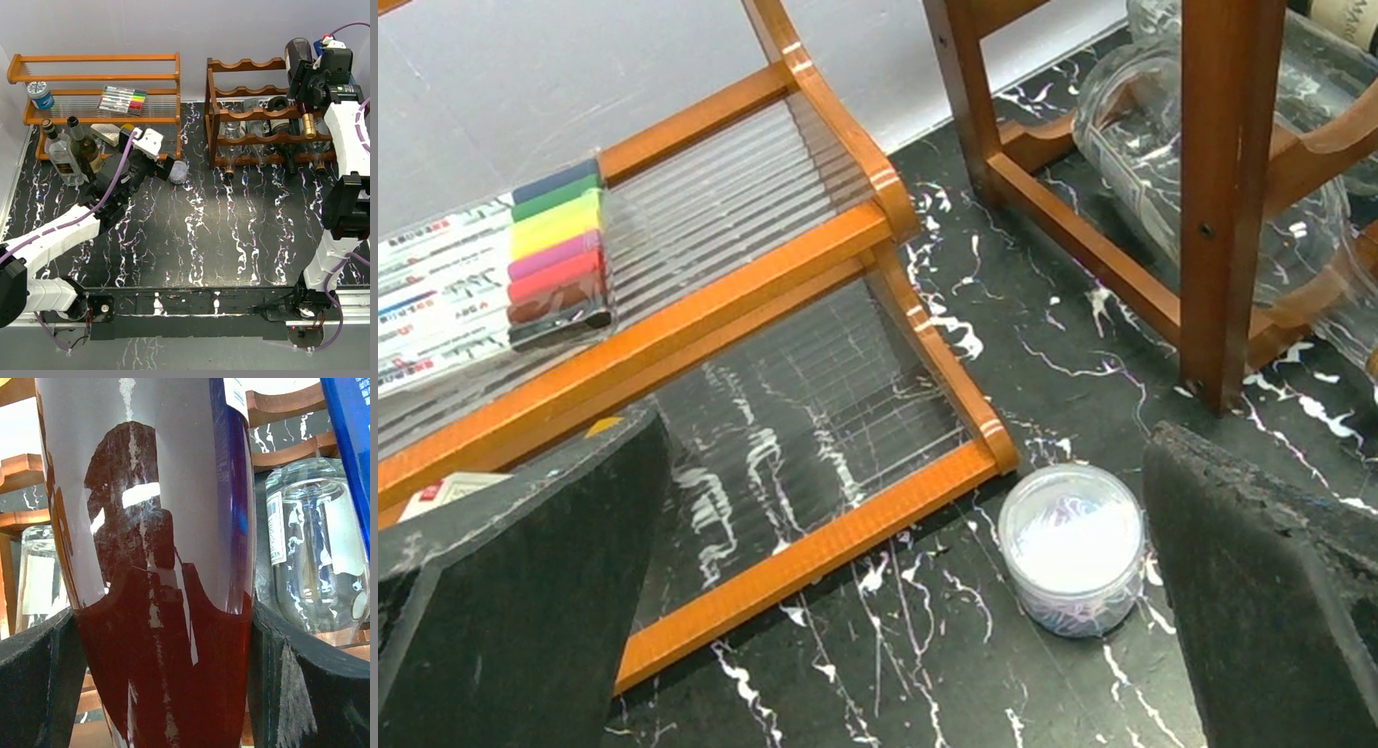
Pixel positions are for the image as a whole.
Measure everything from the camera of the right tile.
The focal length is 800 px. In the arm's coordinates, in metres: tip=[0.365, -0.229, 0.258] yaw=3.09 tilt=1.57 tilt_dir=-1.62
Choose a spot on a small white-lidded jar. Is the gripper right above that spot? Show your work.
Small white-lidded jar: pixel (1075, 544)
Spot straight below the gripper: (1040, 747)
Gap right in the picture ≈ 0.026 m
Gap up in the picture ≈ 0.063 m
Picture right, in the arm's axes = (cos(yaw), sin(yaw)) = (cos(3.09), sin(3.09)) = (-0.999, 0.052)
Picture up, in the arm's axes = (-sin(yaw), cos(yaw)) = (-0.052, -0.999)
Move = gap right × picture right + gap up × picture up = 0.026 × (-0.999, 0.052) + 0.063 × (-0.052, -0.999) = (-0.029, -0.062) m
Target = tip + move = (0.365, -0.229) + (-0.029, -0.062) = (0.336, -0.291) m
Length of the move = √((-0.029)² + (-0.062)²) = 0.068 m
Lined up (within 0.02 m)? 0.068 ≥ 0.02, so no
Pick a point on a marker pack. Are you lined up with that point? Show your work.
Marker pack: pixel (447, 290)
Spot straight below the gripper: (1040, 747)
Gap right in the picture ≈ -0.218 m
Gap up in the picture ≈ 0.151 m
Picture right, in the arm's axes = (cos(yaw), sin(yaw)) = (cos(3.09), sin(3.09)) = (-0.999, 0.052)
Picture up, in the arm's axes = (-sin(yaw), cos(yaw)) = (-0.052, -0.999)
Move = gap right × picture right + gap up × picture up = -0.218 × (-0.999, 0.052) + 0.151 × (-0.052, -0.999) = (0.210, -0.162) m
Target = tip + move = (0.365, -0.229) + (0.210, -0.162) = (0.575, -0.391) m
Length of the move = √(0.210² + (-0.162)²) = 0.265 m
Lined up (within 0.02 m)? 0.265 ≥ 0.02, so no
